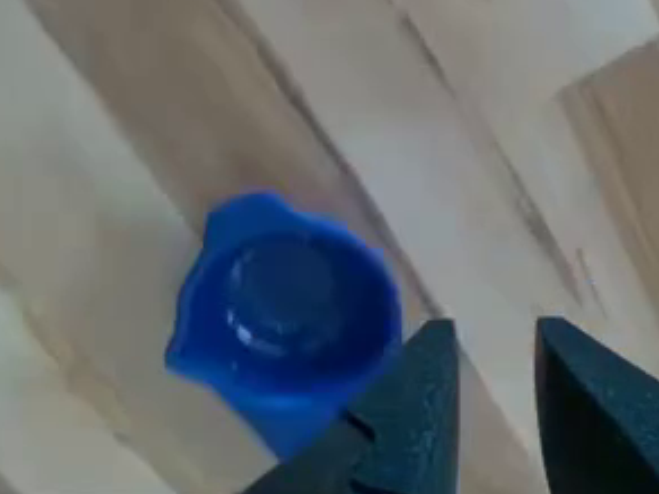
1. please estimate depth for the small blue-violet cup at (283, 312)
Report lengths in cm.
The camera is 19.4 centimetres from the small blue-violet cup at (283, 312).
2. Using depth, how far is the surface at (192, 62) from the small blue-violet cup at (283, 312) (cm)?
Around 6.6 centimetres, point to point.
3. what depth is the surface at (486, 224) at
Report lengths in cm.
Depth: 20.0 centimetres.
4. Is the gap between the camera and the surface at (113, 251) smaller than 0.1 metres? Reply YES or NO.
NO.
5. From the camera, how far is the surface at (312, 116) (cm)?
It's about 18.7 centimetres away.
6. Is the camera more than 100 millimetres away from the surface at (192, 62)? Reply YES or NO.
YES.
